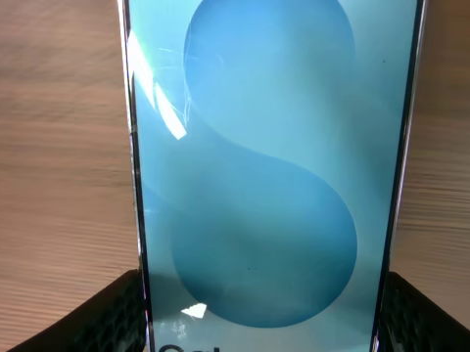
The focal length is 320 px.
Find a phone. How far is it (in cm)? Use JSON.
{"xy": [269, 81], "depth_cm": 7.3}
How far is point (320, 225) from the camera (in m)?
0.082
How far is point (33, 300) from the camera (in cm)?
14.5
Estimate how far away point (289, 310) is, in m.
0.088
